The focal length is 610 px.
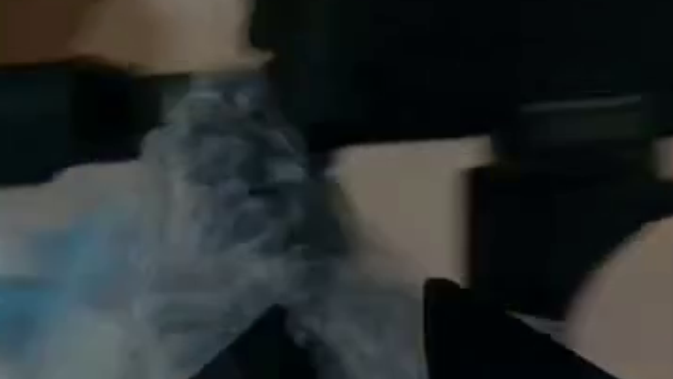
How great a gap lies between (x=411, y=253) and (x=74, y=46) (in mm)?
291

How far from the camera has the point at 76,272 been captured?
298mm

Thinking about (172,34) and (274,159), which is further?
(172,34)

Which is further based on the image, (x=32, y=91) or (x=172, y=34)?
(x=172, y=34)

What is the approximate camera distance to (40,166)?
0.107 metres

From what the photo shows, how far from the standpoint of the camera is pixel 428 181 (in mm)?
353

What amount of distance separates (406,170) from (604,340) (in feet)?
0.448

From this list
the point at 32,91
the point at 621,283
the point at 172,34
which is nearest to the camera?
the point at 32,91

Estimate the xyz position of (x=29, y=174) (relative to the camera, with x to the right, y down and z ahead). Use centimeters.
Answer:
(-5.6, -0.3, 10.8)

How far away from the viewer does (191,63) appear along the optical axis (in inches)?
16.63

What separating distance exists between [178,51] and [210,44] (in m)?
0.023

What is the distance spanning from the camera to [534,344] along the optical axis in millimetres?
79

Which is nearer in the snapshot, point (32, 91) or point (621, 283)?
point (32, 91)

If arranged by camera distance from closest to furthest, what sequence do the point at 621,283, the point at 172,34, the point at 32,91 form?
1. the point at 32,91
2. the point at 621,283
3. the point at 172,34

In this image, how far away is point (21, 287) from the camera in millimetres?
289

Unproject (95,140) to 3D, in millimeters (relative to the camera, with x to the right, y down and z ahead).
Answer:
(-44, -9, 109)

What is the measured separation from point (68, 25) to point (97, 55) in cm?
2.7

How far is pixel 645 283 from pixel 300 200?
0.862ft

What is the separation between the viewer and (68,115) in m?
0.104

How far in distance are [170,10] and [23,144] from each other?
38.0cm

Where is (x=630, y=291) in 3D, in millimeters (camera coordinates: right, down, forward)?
(147, 51, 309)

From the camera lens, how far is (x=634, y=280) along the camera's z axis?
12.28 inches

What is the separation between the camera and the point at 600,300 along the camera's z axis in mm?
308
